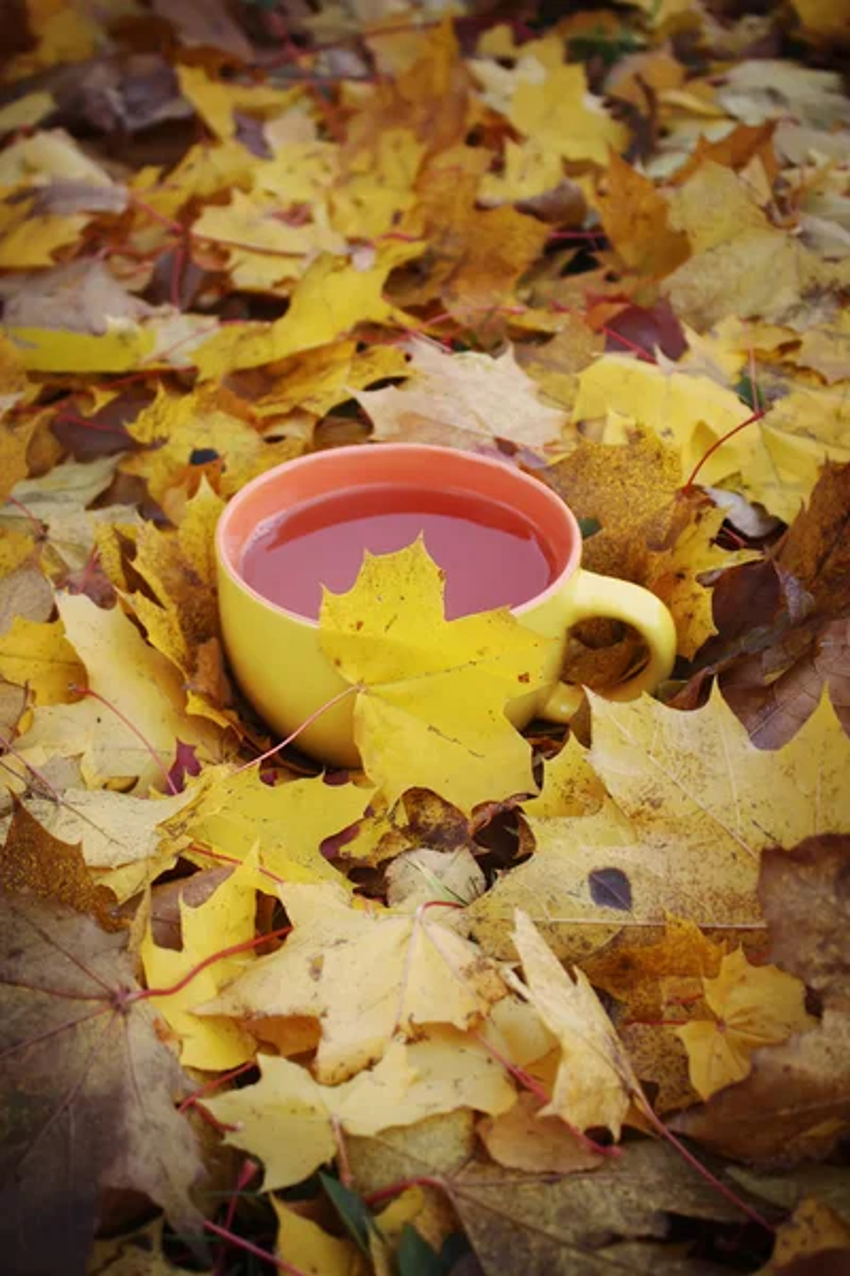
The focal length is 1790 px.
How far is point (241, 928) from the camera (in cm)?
45.9
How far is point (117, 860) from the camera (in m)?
0.466
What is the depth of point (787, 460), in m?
0.579
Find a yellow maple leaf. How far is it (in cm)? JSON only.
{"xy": [364, 979], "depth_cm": 43.6}
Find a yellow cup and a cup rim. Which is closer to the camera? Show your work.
Yellow cup: pixel (296, 647), depth ≈ 48.4 cm
Cup rim: pixel (394, 447), depth ≈ 53.8 cm
Compare the depths: 48.4 < 53.8
Closer to the camera: yellow cup
